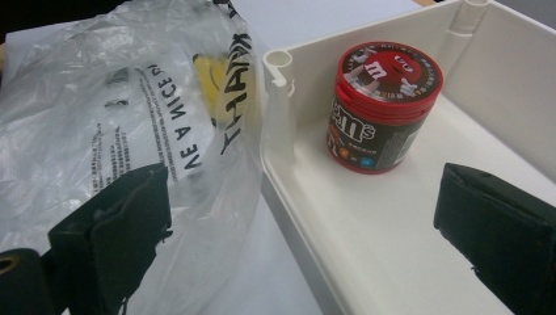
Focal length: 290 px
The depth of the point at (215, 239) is 14.6 cm.
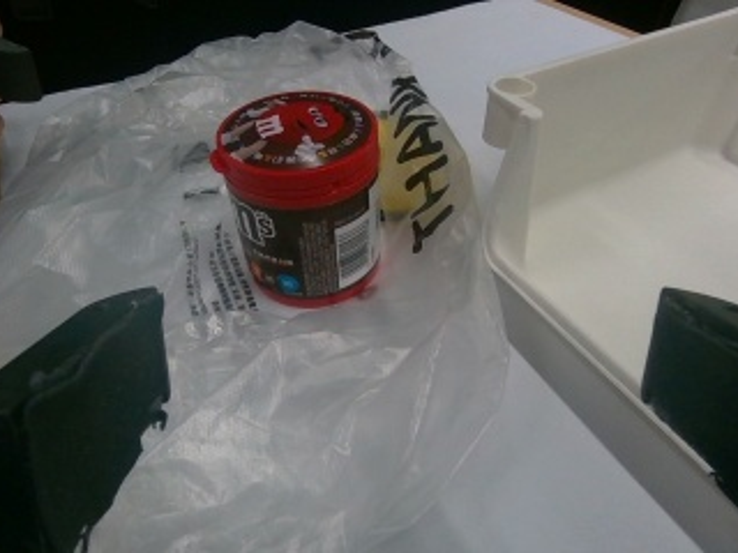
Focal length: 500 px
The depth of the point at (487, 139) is 21.6 cm.
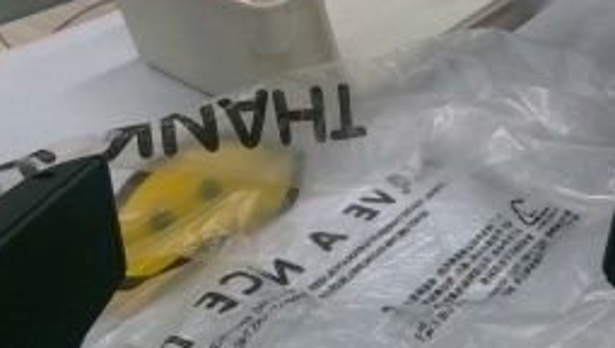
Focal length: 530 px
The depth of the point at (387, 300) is 20.1 cm.
